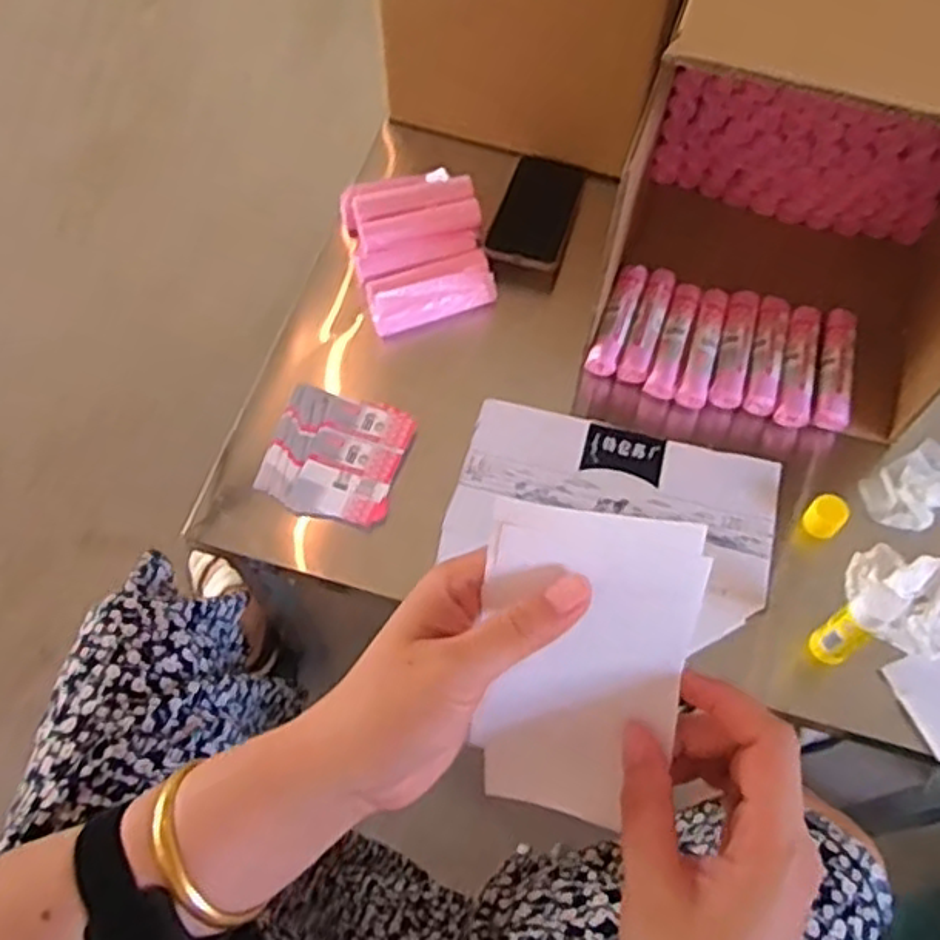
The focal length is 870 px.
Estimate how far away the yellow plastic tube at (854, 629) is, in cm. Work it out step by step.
Edges: (813, 660), (896, 592)
True span ≈ 8.2 cm
Span in the image = sqrt((896 - 813)^2 + (660 - 592)^2) = 107 px
Distance from the camera = focal length * true span / span in the image = 870 * 8.2 / 107 = 66.7 cm
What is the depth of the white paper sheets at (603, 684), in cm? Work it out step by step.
Edges: (610, 514), (566, 815)
True span ≈ 12.2 cm
Span in the image = sqrt((610 - 566)^2 + (815 - 514)^2) = 304 px
Distance from the camera = focal length * true span / span in the image = 870 * 12.2 / 304 = 34.9 cm
